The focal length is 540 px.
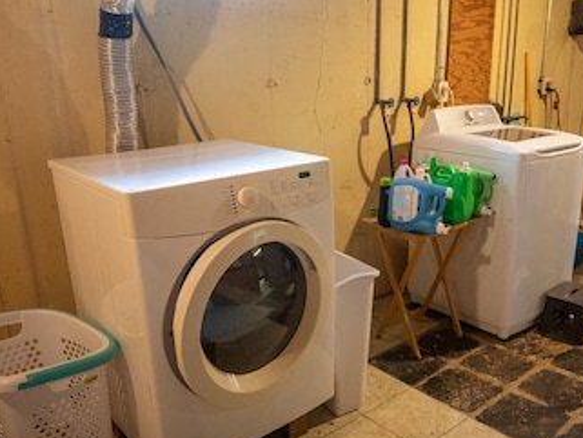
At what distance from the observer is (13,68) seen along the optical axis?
187cm

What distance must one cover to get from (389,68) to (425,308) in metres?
1.29

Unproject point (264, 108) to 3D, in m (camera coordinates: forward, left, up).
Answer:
(2.46, 0.11, 0.49)

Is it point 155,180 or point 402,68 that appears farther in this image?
point 402,68

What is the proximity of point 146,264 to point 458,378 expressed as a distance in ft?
5.01

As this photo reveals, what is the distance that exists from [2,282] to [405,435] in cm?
153

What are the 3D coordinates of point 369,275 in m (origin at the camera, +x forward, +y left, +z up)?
(1.94, -0.29, -0.21)

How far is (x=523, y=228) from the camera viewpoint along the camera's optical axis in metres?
2.41

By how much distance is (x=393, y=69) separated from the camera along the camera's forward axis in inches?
114

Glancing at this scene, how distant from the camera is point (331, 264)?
1795 millimetres

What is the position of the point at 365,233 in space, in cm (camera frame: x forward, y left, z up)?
(305, -43, -9)

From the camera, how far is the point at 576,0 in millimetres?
3822

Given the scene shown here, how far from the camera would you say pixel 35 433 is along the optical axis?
1.47m

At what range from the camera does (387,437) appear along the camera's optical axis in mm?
1949

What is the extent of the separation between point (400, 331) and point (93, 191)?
5.87 feet

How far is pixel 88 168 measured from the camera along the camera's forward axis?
1.70m

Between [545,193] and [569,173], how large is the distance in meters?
0.20

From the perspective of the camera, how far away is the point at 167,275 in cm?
146

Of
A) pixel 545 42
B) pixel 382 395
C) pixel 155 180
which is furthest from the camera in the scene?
pixel 545 42

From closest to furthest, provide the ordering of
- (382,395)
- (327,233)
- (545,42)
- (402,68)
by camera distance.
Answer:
(327,233), (382,395), (402,68), (545,42)

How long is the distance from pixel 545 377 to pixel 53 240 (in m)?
2.08

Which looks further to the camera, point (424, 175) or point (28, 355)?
point (424, 175)

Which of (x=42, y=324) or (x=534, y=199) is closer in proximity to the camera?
(x=42, y=324)
